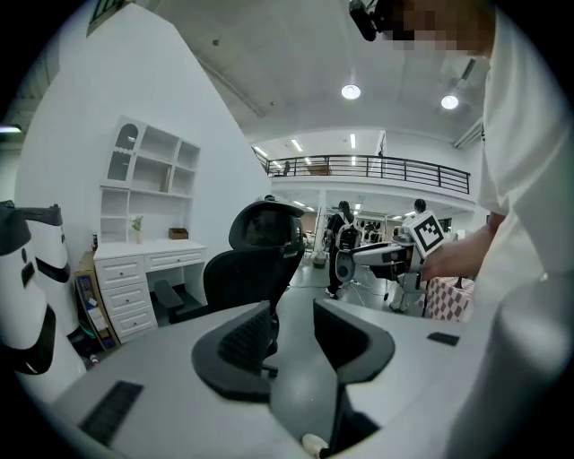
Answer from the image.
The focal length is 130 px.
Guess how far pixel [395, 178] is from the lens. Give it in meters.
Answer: 3.627
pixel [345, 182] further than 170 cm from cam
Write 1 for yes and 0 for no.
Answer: 1
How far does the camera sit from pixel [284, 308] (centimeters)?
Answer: 162.4
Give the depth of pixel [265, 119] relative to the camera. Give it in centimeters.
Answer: 522.7
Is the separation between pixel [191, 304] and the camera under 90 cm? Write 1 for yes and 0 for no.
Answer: 0
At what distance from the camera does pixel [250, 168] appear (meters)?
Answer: 2.475
